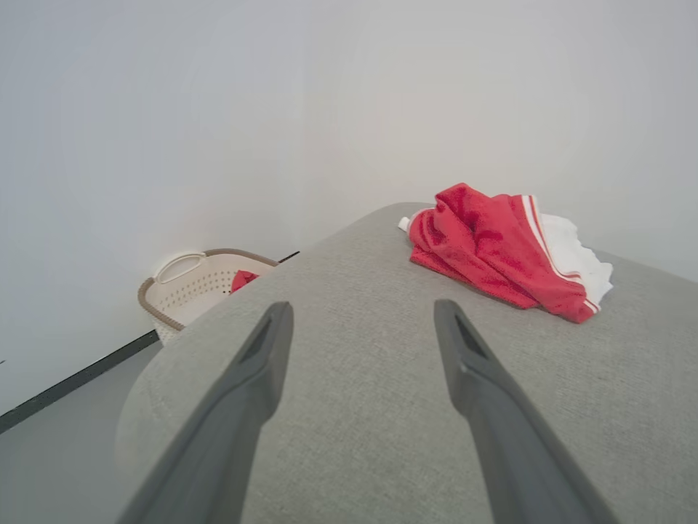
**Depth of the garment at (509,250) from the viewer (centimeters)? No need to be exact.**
32

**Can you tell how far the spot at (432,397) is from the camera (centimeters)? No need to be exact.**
24

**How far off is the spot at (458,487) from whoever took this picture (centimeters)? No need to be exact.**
19

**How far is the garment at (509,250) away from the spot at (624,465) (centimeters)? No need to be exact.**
19

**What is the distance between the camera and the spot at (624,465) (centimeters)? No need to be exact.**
20

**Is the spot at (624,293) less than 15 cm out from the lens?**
No

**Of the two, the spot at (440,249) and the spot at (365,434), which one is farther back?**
spot at (440,249)

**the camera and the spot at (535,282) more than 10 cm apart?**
Yes

